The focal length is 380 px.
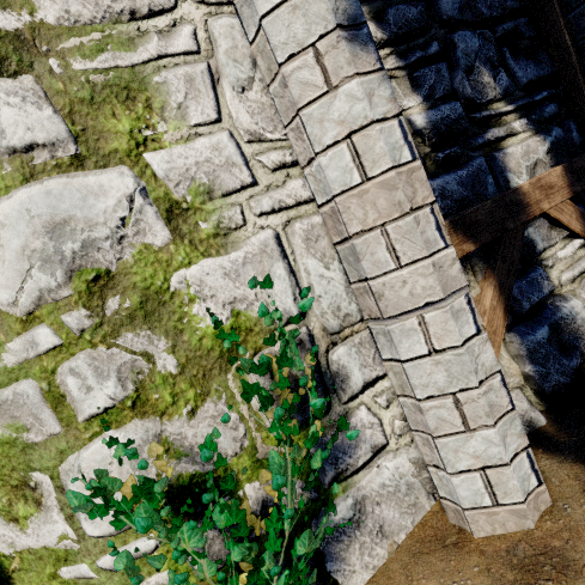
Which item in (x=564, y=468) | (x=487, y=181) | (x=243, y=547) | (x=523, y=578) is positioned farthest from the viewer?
(x=487, y=181)

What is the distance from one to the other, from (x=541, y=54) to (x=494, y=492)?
3.64 m

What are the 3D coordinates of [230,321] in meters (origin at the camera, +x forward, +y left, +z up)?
(2.18, 0.36, -0.17)

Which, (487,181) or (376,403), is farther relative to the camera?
(487,181)

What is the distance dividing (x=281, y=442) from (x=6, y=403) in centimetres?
144

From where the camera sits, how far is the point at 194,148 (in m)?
2.21

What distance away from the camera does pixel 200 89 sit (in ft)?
7.43

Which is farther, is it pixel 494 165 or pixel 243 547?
pixel 494 165

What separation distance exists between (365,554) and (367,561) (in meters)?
0.05

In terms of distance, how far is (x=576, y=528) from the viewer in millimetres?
2064

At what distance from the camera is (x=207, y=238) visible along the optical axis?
2.18 meters

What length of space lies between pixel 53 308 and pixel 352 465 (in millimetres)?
1961

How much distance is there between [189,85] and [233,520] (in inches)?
92.0

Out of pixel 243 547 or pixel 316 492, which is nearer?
pixel 243 547

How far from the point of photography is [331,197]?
7.10 feet

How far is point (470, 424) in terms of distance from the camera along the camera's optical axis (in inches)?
84.7

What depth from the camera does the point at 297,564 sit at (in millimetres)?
1836

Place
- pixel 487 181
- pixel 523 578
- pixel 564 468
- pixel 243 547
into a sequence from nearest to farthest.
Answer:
pixel 243 547
pixel 523 578
pixel 564 468
pixel 487 181

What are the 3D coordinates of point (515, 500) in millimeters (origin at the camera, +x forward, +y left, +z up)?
(2167, -1254, -1183)

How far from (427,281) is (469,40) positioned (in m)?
2.30

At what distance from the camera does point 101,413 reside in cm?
191

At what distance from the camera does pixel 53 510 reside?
197 centimetres

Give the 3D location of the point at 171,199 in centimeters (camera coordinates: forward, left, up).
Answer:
(212, 67, 51)
